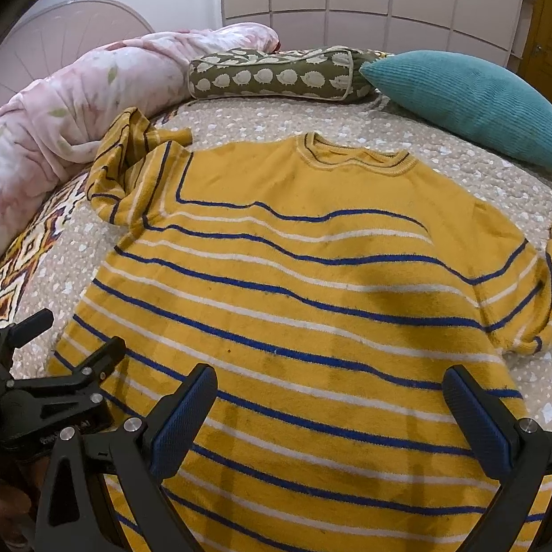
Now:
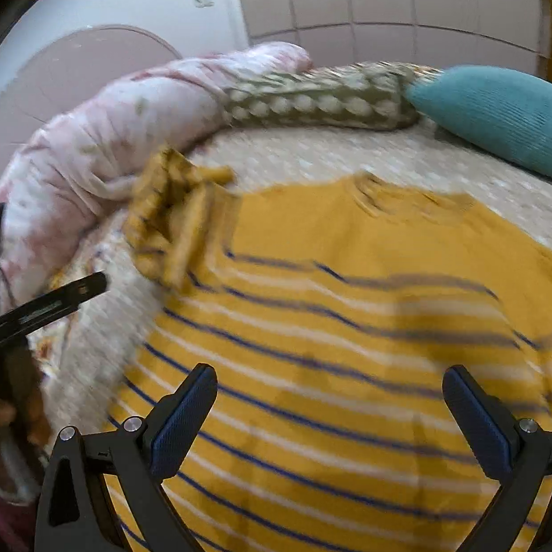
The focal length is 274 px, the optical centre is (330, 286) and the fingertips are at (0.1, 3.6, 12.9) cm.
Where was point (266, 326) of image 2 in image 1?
[206, 255]
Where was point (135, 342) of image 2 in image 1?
[86, 281]
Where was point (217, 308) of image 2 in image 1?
[162, 243]
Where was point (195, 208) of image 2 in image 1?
[153, 161]
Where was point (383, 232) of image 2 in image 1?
[324, 180]
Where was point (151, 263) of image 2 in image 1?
[106, 206]
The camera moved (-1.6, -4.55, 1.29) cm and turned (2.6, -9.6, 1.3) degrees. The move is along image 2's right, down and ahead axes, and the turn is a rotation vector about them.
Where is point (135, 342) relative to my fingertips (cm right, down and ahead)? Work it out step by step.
Match in image 1: (86, 281)
Lens distortion: too large to triangulate
Depth ≈ 22.5 cm
Right of the camera ≈ -20.0 cm
Down from the camera ≈ 5.7 cm
From the fingertips = (right, down, depth) - fingertips = (-20.0, 5.7, 22.5) - (0.1, 3.6, 12.9) = (-20.1, 2.1, 9.6) cm
Between the fingers? no
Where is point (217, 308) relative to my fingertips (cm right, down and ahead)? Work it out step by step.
Match in image 1: (162, 243)
Lens distortion: too large to triangulate
Depth ≈ 22.9 cm
Right of the camera ≈ -10.1 cm
Down from the camera ≈ 1.9 cm
From the fingertips = (right, down, depth) - fingertips = (-10.1, 1.9, 22.9) - (0.1, 3.6, 12.9) = (-10.2, -1.7, 10.0) cm
Between the fingers? no
